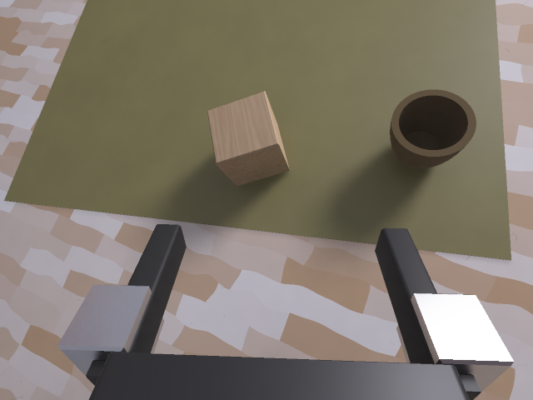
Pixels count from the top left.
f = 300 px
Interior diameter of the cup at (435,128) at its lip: 0.041 m
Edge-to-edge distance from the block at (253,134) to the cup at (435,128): 0.077 m
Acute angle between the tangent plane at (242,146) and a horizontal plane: 0 degrees
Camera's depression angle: 68 degrees
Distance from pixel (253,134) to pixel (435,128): 0.137 m
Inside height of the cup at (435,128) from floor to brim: 0.035 m
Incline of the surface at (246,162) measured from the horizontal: 90 degrees
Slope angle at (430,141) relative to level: 0 degrees
